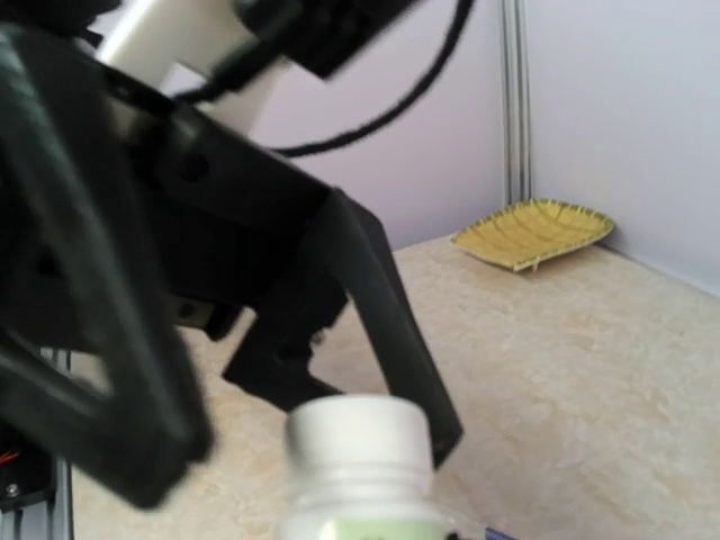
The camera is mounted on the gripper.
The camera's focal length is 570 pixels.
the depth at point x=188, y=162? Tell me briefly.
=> Looking through the camera, point x=188, y=162 is about 13.0 cm away.
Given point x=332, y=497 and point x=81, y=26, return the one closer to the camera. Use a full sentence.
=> Of point x=332, y=497 and point x=81, y=26, the shallower in depth is point x=332, y=497.
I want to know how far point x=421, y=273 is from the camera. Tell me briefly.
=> Point x=421, y=273 appears at a camera distance of 76.1 cm.
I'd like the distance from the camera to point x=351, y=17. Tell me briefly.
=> The scene depth at point x=351, y=17 is 13.2 cm.
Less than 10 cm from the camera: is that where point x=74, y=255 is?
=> yes
